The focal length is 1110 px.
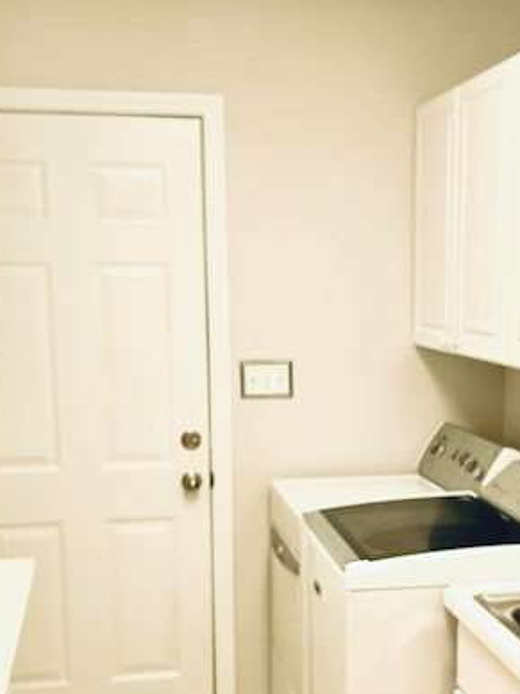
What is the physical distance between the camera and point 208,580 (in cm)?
370

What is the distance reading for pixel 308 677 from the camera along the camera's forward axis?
2.88 metres

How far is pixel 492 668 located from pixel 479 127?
5.07 feet

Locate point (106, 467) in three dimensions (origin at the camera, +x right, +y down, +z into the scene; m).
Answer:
(-0.50, 0.39, 3.65)

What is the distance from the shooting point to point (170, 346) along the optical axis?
3.66 metres

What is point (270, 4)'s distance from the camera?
3.64 m

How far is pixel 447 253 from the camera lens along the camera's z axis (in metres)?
3.30

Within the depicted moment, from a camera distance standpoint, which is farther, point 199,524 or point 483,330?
point 199,524

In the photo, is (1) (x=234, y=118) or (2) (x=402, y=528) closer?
(2) (x=402, y=528)

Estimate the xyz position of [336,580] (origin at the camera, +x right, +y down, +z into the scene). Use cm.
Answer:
(17, 52, 245)

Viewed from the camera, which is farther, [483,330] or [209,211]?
[209,211]

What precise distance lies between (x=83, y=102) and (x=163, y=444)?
108 centimetres

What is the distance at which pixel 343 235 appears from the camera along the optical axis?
146 inches

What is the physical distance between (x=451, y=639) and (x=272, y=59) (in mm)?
2038

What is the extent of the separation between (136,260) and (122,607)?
3.72ft

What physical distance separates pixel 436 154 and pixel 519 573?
4.96 feet

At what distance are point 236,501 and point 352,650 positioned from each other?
1.37m

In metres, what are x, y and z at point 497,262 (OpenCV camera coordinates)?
(0.61, -0.22, 2.87)

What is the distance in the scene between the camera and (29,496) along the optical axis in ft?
11.9

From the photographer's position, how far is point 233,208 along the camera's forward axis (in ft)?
12.0

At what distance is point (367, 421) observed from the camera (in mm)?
3719
